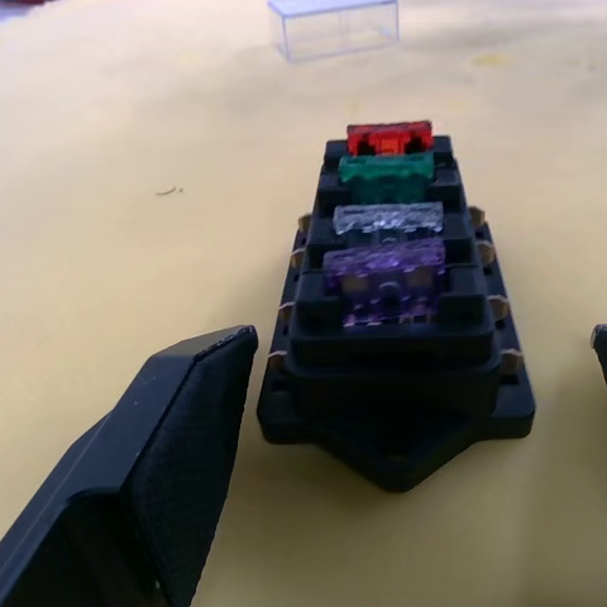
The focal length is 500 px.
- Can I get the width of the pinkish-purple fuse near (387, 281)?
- 20 millimeters
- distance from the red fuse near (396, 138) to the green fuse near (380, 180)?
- 19 millimeters
